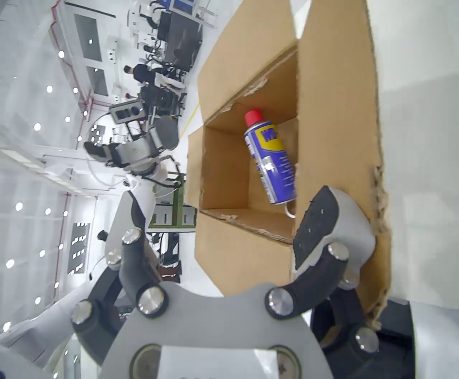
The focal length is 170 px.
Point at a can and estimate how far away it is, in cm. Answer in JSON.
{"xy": [270, 162], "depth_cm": 32.6}
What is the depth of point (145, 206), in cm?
44.7
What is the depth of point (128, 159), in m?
0.32
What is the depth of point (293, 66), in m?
0.22
